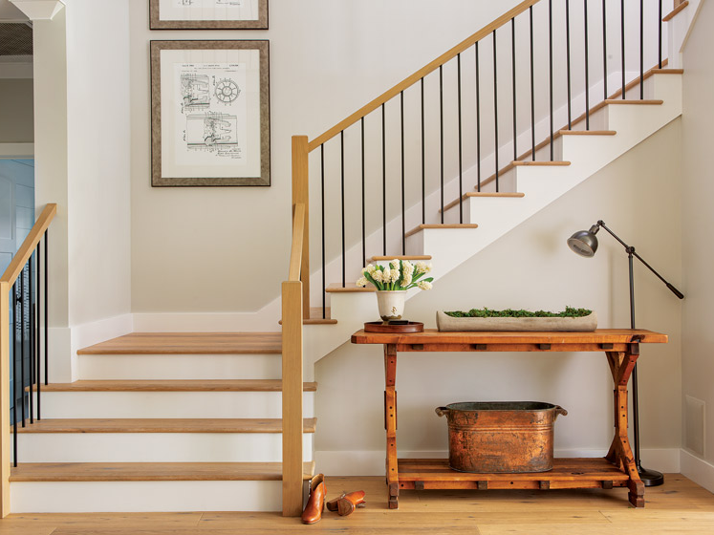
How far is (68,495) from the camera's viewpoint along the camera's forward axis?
2.84m

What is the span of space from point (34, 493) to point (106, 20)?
111 inches

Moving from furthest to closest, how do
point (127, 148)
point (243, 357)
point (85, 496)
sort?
point (127, 148), point (243, 357), point (85, 496)

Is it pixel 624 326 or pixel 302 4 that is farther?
pixel 302 4

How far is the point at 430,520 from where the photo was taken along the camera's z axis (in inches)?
113

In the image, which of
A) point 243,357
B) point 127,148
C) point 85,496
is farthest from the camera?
point 127,148

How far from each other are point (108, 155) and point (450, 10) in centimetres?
251

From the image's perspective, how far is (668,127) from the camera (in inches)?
143

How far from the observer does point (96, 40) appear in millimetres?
3791

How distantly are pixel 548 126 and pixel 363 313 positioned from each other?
209 centimetres

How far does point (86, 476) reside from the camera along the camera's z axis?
9.28ft

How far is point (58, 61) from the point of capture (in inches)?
130

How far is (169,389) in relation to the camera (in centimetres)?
318

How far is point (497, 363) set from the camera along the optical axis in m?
3.68

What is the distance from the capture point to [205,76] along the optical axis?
14.7 ft

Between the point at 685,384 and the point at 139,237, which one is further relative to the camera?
the point at 139,237

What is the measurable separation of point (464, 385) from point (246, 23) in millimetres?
2855

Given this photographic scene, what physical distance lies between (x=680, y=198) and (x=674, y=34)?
3.09ft

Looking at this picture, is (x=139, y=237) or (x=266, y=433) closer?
(x=266, y=433)

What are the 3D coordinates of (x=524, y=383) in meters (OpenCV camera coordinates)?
(0.95, 0.66, 3.67)

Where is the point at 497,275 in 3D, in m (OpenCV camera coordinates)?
(0.78, 0.05, 3.63)

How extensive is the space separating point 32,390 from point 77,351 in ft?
1.04

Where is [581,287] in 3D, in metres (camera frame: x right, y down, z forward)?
(1.26, 0.11, 3.66)
